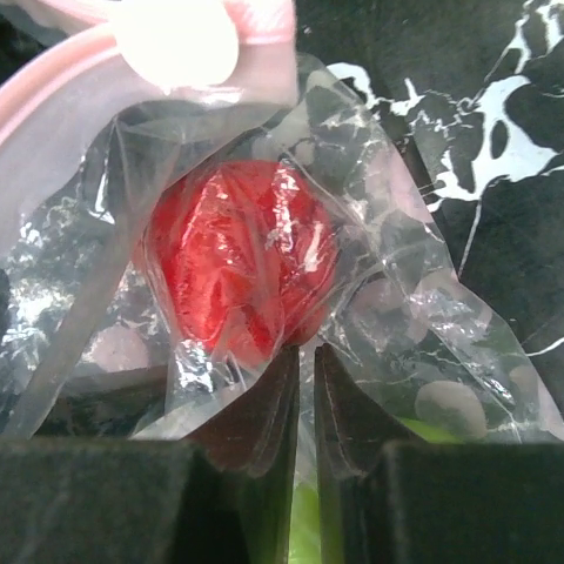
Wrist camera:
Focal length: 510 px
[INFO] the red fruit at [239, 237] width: 0.05m
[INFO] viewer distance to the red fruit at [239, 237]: 0.14m
